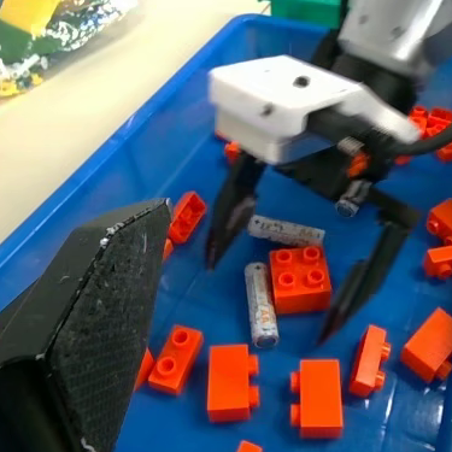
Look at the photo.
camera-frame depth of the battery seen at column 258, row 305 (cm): 24.5
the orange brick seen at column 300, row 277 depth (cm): 25.5
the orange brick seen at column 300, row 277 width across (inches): 1.2
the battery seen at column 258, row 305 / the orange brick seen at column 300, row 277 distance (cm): 2.7
